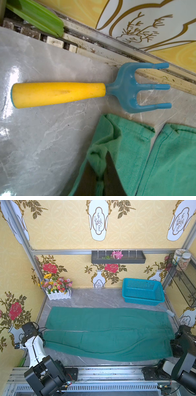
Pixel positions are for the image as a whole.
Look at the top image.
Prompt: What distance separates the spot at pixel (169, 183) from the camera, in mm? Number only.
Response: 232

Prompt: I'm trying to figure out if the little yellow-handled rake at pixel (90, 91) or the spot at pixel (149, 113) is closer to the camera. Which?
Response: little yellow-handled rake at pixel (90, 91)

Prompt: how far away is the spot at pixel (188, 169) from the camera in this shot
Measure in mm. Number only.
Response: 245

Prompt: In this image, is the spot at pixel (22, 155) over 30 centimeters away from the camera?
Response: No

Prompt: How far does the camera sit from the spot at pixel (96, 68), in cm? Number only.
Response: 15.1

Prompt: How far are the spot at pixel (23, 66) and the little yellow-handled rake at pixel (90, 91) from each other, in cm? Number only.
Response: 8.3

